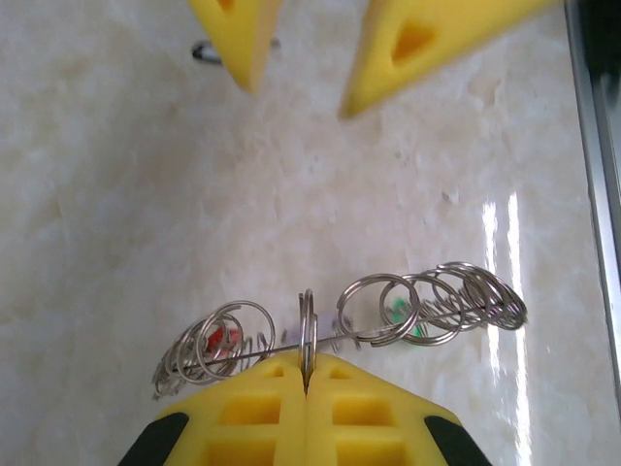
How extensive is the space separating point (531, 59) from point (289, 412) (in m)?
0.39

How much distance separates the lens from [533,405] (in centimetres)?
24.9

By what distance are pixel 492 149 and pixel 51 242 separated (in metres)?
0.38

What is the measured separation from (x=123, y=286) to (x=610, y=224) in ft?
1.25

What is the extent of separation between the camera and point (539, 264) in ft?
0.91

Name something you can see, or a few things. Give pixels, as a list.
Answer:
- keyring [307,320]
- keys [221,337]

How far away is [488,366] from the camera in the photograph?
0.26 m

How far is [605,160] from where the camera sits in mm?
297

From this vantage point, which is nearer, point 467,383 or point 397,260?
point 467,383

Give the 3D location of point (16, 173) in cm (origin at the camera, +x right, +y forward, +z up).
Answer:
(-27.6, 36.2, 6.0)

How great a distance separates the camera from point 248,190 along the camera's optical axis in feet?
1.07

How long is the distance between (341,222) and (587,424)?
0.21 metres

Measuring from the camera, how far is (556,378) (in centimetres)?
25.2

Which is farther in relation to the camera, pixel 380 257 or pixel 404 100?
pixel 404 100

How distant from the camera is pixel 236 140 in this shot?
1.127ft

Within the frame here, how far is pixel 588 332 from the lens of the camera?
258mm

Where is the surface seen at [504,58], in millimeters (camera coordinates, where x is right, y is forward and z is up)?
(179, 337, 158)

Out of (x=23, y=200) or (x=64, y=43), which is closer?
(x=23, y=200)
